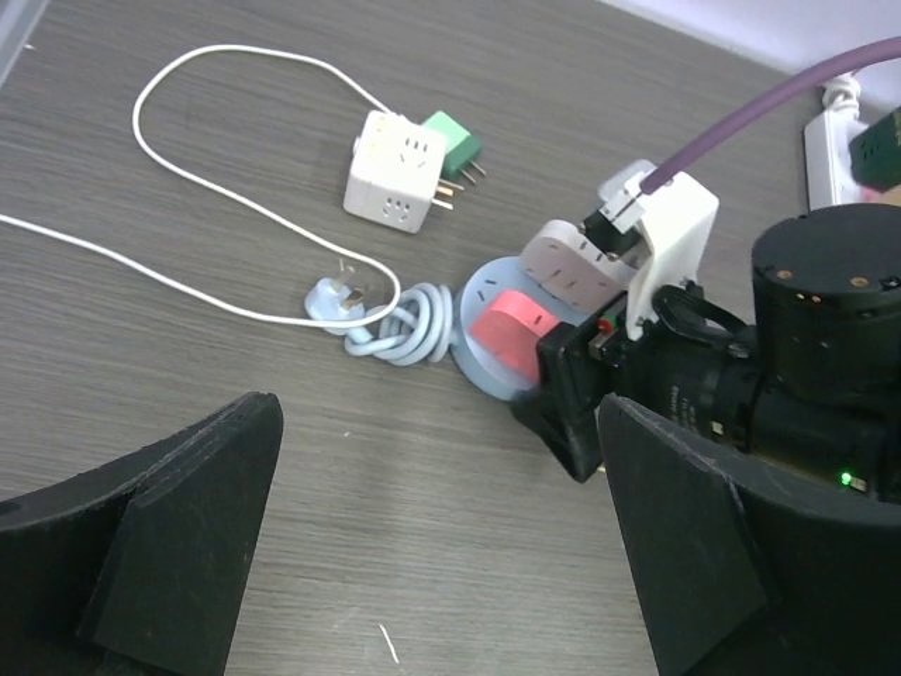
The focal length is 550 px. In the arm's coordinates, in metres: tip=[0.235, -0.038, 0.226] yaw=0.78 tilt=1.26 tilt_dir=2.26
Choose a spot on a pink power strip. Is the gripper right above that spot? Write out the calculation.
Pink power strip: at (511, 327)
Spot straight below the gripper: (350, 492)
Offset right in the picture ~ 0.079 m
Offset up in the picture ~ 0.087 m
Picture right, in the arm's axes = (cos(yaw), sin(yaw)) = (cos(0.78), sin(0.78)) = (0.711, 0.703)
Picture up, in the arm's axes = (-sin(yaw), cos(yaw)) = (-0.703, 0.711)
Move = offset right * picture right + offset up * picture up = 0.079 * (0.711, 0.703) + 0.087 * (-0.703, 0.711) = (-0.005, 0.117) m
Goal = tip + move = (0.235, -0.038) + (-0.005, 0.117) = (0.230, 0.079) m
Distance to move = sqrt((-0.005)**2 + 0.117**2) = 0.117 m
Lined up (within 0.02 m)? 0.117 >= 0.02, so no
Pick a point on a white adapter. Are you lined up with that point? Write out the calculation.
White adapter: at (399, 155)
Spot straight below the gripper: (350, 492)
Offset right in the picture ~ 0.012 m
Offset up in the picture ~ 0.209 m
Picture right, in the arm's axes = (cos(yaw), sin(yaw)) = (cos(0.78), sin(0.78)) = (0.711, 0.703)
Picture up, in the arm's axes = (-sin(yaw), cos(yaw)) = (-0.703, 0.711)
Move = offset right * picture right + offset up * picture up = 0.012 * (0.711, 0.703) + 0.209 * (-0.703, 0.711) = (-0.138, 0.157) m
Goal = tip + move = (0.235, -0.038) + (-0.138, 0.157) = (0.097, 0.119) m
Distance to move = sqrt((-0.138)**2 + 0.157**2) = 0.209 m
Lined up (within 0.02 m)? 0.209 >= 0.02, so no
